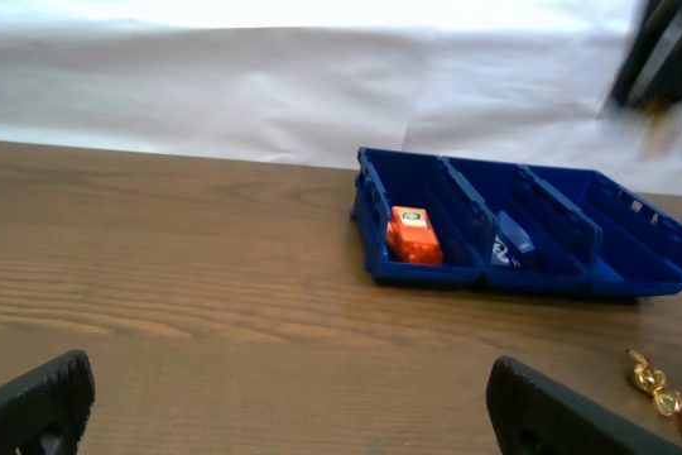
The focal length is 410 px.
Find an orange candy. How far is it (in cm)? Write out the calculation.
Pixel: (412, 240)
Edge pixels: (386, 232), (436, 238)
Span in the image = √((436 - 386)² + (238 - 232)²) = 50 px
True span ≈ 4.7 cm
Depth = focal length × true span / span in the image = 410 × 4.7 / 50 = 38.5 cm
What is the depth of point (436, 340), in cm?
34.5
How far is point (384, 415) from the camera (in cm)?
28.0
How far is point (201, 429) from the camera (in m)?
0.259
